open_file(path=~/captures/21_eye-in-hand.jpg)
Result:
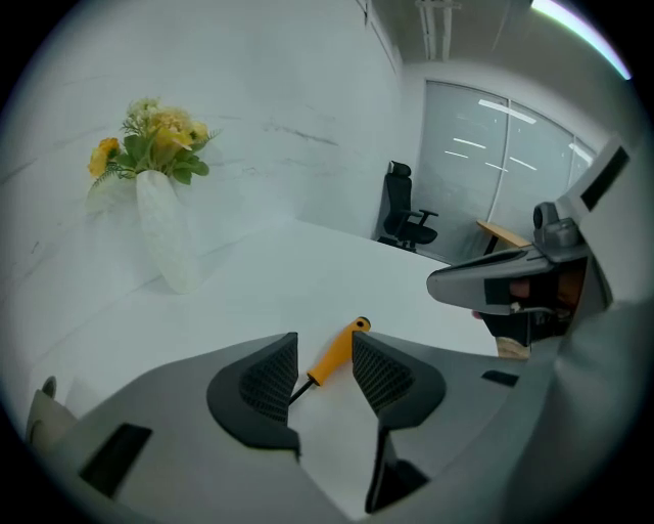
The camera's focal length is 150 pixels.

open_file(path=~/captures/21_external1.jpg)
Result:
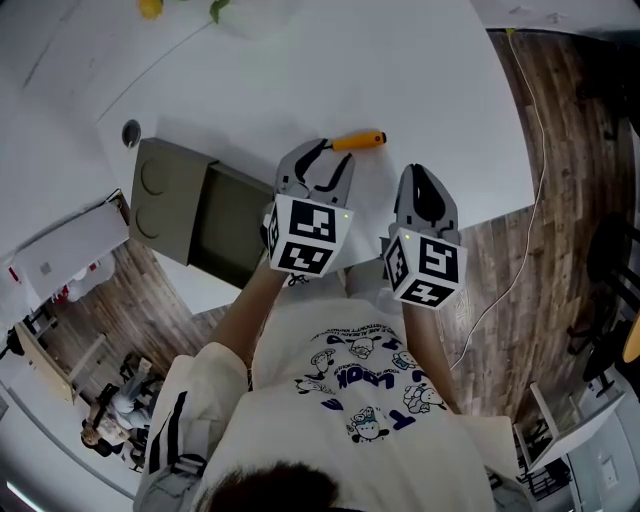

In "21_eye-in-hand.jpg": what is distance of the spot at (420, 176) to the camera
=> 1.784 m
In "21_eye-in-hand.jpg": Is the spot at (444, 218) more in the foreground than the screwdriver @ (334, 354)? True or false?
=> false
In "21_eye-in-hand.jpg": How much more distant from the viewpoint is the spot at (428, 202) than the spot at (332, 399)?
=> 1.748 m
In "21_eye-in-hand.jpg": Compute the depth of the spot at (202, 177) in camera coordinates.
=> 0.257 m
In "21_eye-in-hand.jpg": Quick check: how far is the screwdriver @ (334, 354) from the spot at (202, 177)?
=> 0.406 m
